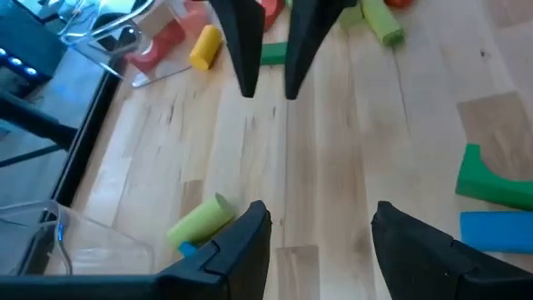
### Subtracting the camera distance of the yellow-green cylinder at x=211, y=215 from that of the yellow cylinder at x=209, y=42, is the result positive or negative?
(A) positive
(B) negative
(A) positive

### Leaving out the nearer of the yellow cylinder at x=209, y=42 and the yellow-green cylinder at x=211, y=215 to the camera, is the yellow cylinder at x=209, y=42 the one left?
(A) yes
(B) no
(A) yes

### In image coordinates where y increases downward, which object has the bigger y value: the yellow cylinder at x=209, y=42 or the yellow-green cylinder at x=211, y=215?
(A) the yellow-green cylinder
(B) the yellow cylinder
(A) the yellow-green cylinder

